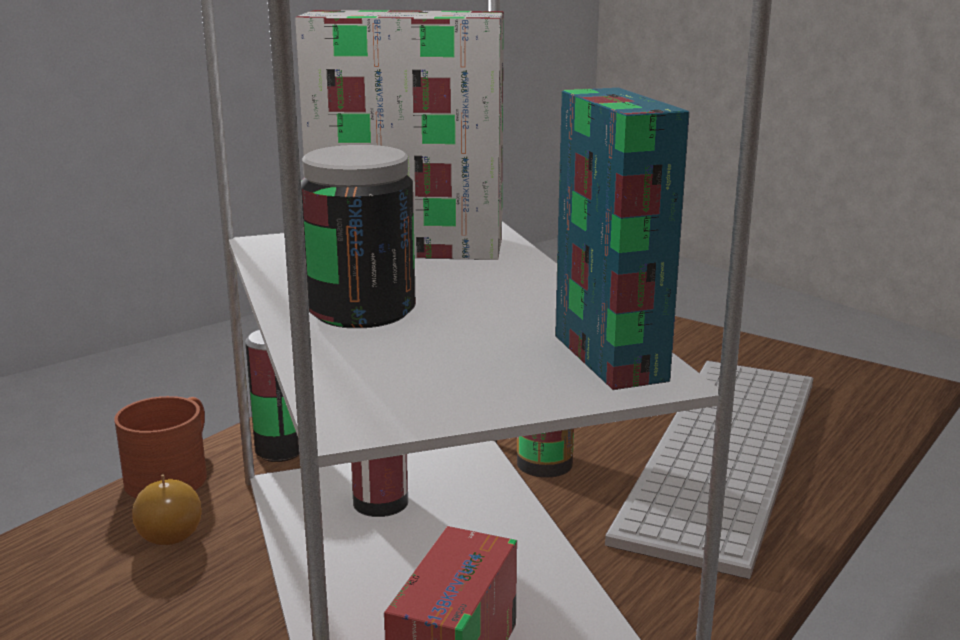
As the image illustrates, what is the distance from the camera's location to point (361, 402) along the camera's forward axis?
63.7 cm

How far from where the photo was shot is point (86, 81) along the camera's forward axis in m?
3.243

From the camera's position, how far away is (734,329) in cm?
62.7

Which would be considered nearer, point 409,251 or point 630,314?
point 630,314

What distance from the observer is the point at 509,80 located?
4.340 meters

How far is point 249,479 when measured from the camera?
1.050 meters

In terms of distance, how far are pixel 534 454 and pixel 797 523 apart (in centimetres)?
26.2

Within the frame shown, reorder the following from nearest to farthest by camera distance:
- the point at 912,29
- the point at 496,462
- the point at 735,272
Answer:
the point at 735,272
the point at 496,462
the point at 912,29

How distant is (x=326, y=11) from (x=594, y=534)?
52.5cm

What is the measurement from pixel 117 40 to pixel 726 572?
2.932 meters

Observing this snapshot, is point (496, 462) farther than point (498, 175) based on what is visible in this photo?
Yes

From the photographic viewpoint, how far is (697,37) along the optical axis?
4185mm

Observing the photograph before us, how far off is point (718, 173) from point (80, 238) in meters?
2.455

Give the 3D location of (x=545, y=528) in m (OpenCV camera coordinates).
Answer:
(0.061, 0.193, 0.964)

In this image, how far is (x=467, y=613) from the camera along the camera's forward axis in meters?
0.717

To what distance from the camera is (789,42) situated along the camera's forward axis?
3869mm

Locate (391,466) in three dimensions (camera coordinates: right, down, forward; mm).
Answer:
(-82, 136, 967)
